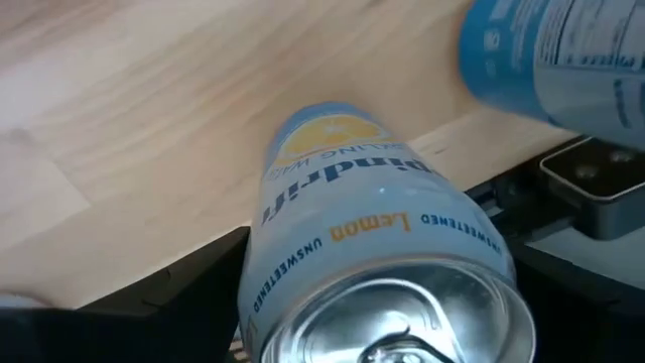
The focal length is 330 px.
The white-and-blue lemon soda can seen at x=373, y=232 is where the standing can seen at x=554, y=61 has to end up. Which way does it move, left or right?
(A) left (B) right
(A)

The standing can seen at x=554, y=61 is the goal: which vertical direction on screen gets the white-and-blue lemon soda can seen at x=373, y=232 there?
(A) down (B) up
(B)

The standing can seen at x=554, y=61 is fixed in place. Closer to the camera or farther from it: which way does the white-and-blue lemon soda can seen at x=373, y=232 have to go to reach it?
(A) farther (B) closer
(A)

